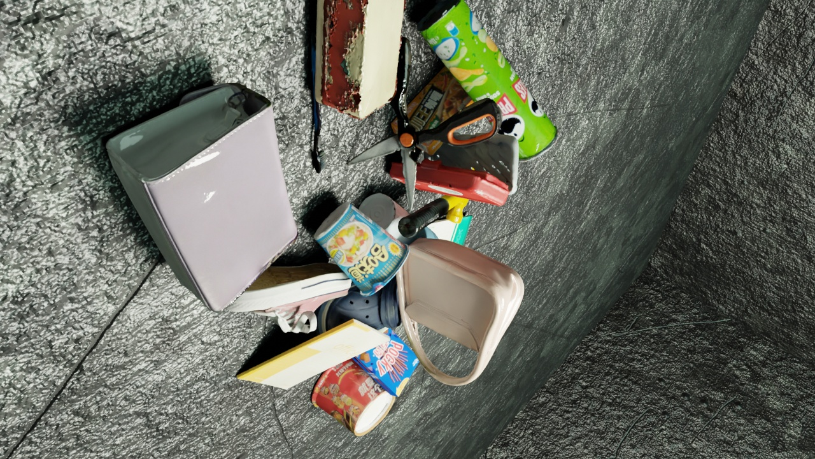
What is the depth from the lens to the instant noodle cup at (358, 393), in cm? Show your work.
Edge pixels: (321, 373), (379, 423)
Real size across the view ≈ 14.6 cm
Size in pixels = sqrt((379 - 321)^2 + (423 - 373)^2) = 77 px
Focal length ≈ 580 px
Depth = focal length * real size / size in pixels = 580 * 14.6 / 77 = 110.0 cm
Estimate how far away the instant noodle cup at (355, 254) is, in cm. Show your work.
Edge pixels: (328, 215), (391, 279)
Real size across the view ≈ 12.6 cm
Size in pixels = sqrt((391 - 328)^2 + (279 - 215)^2) = 90 px
Depth = focal length * real size / size in pixels = 580 * 12.6 / 90 = 81.2 cm
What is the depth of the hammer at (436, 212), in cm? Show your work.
Edge pixels: (396, 221), (469, 223)
Real size across the view ≈ 12.1 cm
Size in pixels = sqrt((469 - 396)^2 + (223 - 221)^2) = 73 px
Depth = focal length * real size / size in pixels = 580 * 12.1 / 73 = 96.1 cm
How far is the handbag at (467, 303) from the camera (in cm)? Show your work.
Edge pixels: (489, 257), (433, 378)
Real size across the view ≈ 21.0 cm
Size in pixels = sqrt((489 - 433)^2 + (378 - 257)^2) = 133 px
Depth = focal length * real size / size in pixels = 580 * 21.0 / 133 = 91.6 cm
